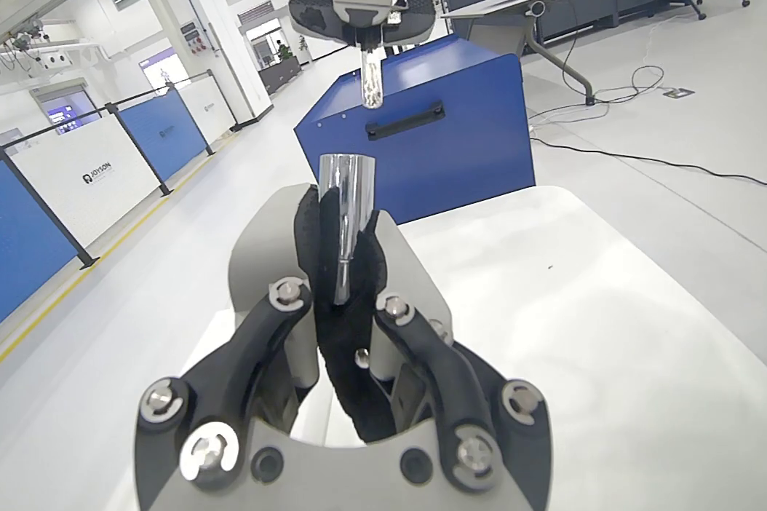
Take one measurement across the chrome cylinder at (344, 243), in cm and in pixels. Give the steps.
Physical size: about 4.9 cm
Edges: (343, 304), (347, 154)
Size in the image = sqrt((347 - 343)^2 + (304 - 154)^2) = 150 px
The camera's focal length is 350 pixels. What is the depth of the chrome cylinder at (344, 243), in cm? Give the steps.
Depth = focal length * physical size / size in the image = 350 * 4.9 / 150 = 11.4 cm
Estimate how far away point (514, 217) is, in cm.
54.6
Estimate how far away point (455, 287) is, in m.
0.462
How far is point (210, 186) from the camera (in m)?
3.853
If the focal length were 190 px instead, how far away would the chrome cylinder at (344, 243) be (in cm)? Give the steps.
Depth = focal length * physical size / size in the image = 190 * 4.9 / 150 = 6.2 cm
